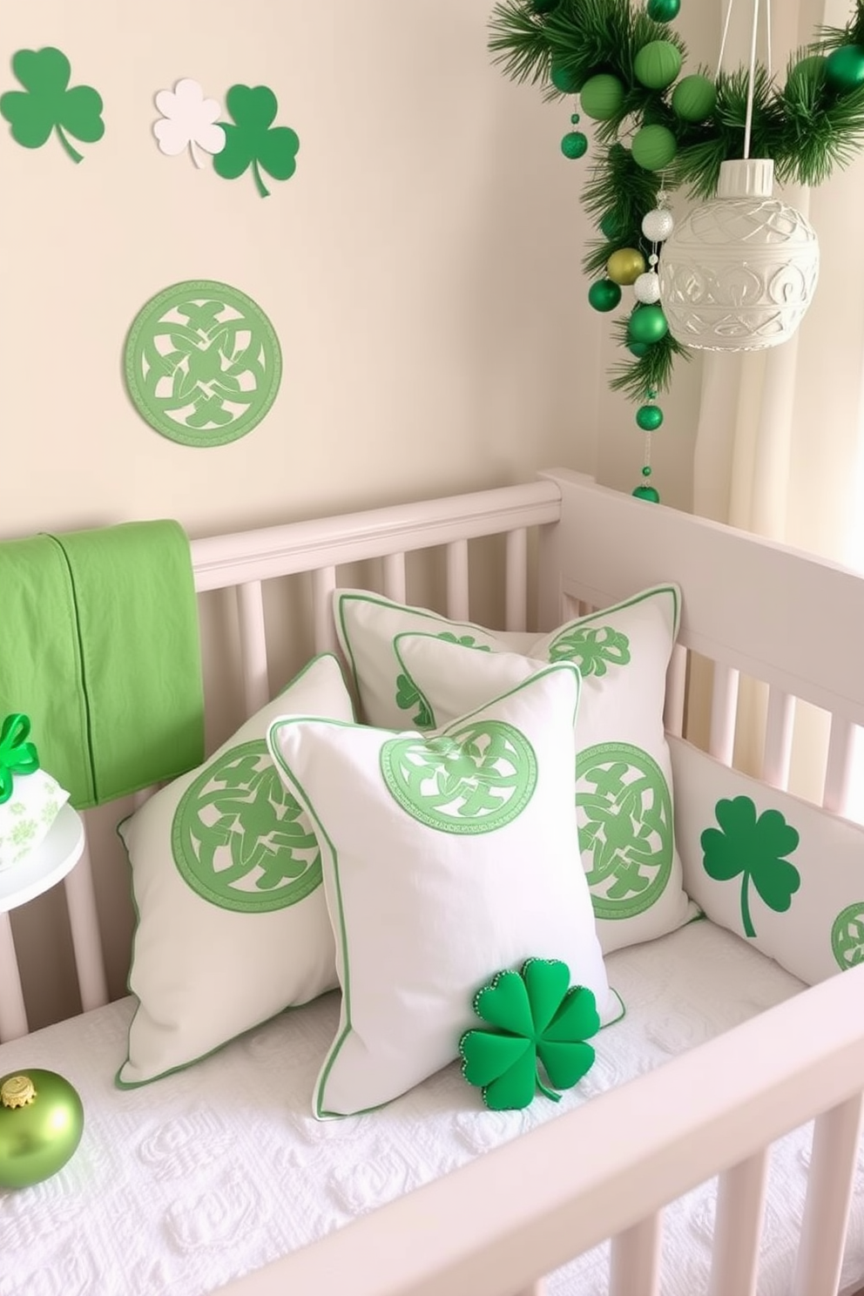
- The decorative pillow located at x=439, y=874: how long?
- Approx. 0.44 meters
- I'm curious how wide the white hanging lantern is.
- Approx. 0.15 meters
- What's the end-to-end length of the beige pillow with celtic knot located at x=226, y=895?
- Approx. 0.43 meters
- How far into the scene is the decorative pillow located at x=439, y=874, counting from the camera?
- Approx. 1.71 meters
